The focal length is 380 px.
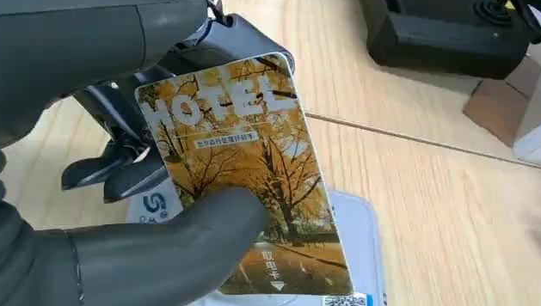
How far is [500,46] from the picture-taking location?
321 millimetres

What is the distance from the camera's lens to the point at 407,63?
327 mm

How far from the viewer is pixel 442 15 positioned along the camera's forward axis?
32.4 centimetres

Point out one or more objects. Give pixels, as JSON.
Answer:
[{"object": "card", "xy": [248, 171]}, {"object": "tabletop", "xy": [424, 220]}]

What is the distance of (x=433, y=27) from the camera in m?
0.314

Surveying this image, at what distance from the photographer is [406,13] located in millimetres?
318

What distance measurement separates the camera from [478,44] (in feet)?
1.042
